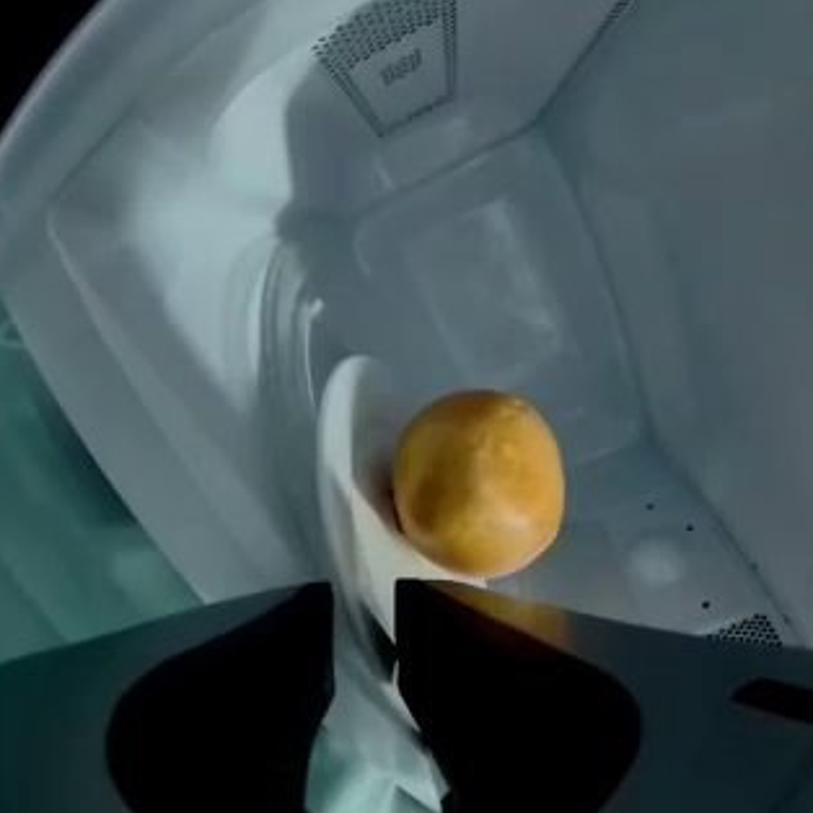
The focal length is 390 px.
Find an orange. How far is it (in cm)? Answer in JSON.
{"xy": [480, 464], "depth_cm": 10.6}
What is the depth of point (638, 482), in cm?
27.5
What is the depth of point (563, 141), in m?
0.23
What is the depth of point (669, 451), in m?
0.27
